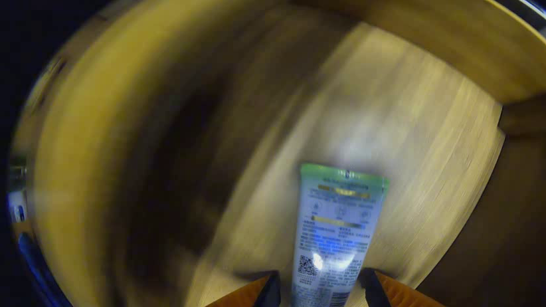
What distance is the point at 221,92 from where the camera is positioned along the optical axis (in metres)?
0.14

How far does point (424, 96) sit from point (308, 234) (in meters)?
0.13

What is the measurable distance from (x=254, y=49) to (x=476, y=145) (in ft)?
0.59

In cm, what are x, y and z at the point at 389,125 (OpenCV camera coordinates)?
(7.1, -2.3, 12.3)

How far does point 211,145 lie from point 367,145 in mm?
99

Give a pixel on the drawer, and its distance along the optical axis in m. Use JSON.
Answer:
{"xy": [424, 146], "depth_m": 0.119}

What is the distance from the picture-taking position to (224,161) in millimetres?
138

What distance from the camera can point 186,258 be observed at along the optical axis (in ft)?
0.47

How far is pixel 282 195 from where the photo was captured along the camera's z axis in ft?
0.44

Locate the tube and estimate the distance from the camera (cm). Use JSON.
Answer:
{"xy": [331, 256], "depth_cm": 11.0}

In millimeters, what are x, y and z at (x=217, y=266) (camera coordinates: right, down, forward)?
(-47, 94, 141)

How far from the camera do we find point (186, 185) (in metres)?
0.14

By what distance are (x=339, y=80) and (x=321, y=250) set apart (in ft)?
0.40

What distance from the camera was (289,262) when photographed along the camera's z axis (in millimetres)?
132

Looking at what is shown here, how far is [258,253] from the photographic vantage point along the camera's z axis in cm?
13.6

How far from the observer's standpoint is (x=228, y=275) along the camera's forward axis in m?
0.14
